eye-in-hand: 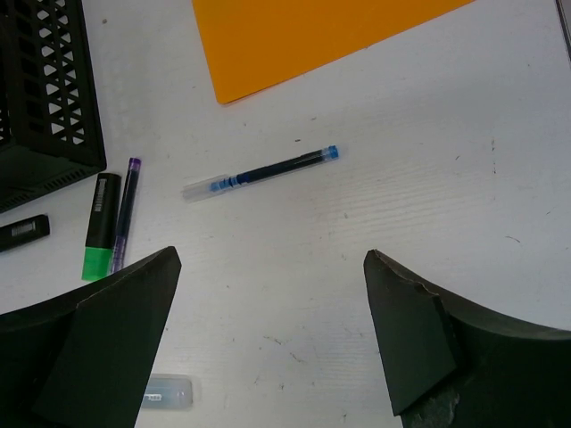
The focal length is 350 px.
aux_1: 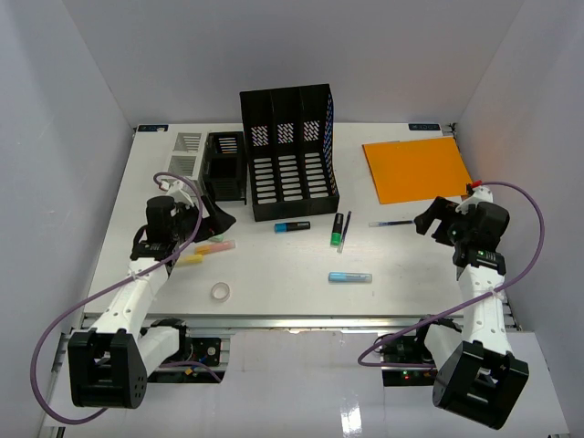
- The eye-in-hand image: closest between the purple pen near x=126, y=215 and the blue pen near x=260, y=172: the blue pen
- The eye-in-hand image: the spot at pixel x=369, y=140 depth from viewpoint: 26.7 centimeters
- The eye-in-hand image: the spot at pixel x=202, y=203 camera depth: 31.1 centimeters
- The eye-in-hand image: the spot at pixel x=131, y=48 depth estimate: 35.8 centimeters
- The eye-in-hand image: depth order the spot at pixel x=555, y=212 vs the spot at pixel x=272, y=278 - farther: the spot at pixel x=272, y=278
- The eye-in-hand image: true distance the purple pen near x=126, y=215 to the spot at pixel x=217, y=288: 11.8 centimeters
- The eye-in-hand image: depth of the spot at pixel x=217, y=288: 29.8 centimeters
